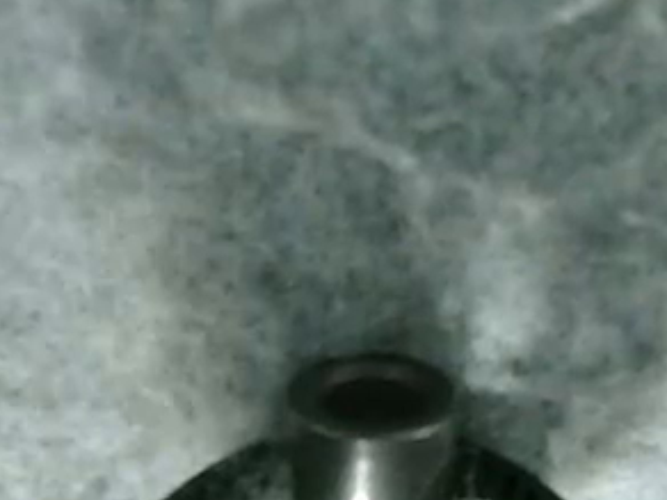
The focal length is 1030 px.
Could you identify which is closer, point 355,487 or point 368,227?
point 355,487

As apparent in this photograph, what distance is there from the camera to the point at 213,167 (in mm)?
128

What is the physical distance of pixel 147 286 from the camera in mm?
136

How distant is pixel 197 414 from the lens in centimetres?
14.3

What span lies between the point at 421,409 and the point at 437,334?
0.088ft

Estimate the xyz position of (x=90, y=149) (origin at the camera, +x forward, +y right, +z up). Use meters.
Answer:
(0.129, -0.029, 0.012)

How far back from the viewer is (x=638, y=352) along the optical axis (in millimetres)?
133

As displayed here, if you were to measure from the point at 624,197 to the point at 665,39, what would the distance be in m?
0.020

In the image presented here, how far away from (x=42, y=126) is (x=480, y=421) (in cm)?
6.8

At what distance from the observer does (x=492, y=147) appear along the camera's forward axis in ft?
0.406

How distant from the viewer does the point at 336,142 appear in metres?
0.125

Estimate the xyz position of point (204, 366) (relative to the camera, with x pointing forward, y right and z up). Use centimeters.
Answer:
(14.0, -1.7, -1.6)

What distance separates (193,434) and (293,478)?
0.116ft

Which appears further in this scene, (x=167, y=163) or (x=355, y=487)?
(x=167, y=163)

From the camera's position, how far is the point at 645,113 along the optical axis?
120 millimetres

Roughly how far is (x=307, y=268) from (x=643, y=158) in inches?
1.74

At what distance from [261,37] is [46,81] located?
2.6 cm

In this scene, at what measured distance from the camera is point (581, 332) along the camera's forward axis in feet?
0.436

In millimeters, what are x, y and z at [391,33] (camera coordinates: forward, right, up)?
(119, 7, 25)

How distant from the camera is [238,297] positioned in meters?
0.136
